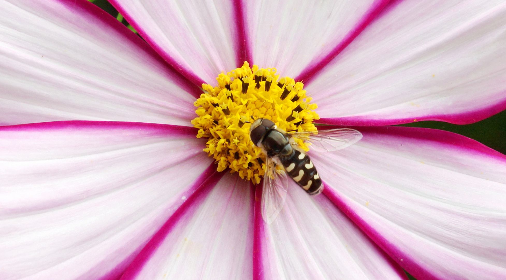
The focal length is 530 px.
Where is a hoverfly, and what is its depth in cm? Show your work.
Position in the image: (293, 160)
Endpoints: (261, 193), (351, 128)
Span in the image = √((351 − 261)² + (193 − 128)²) = 111 px
Real span ≈ 1.3 cm
Distance = focal length × real span ÷ span in the image = 530 × 1.3 ÷ 111 = 6.2 cm
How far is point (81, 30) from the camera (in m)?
0.060
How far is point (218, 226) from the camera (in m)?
0.064
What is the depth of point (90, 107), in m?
0.061
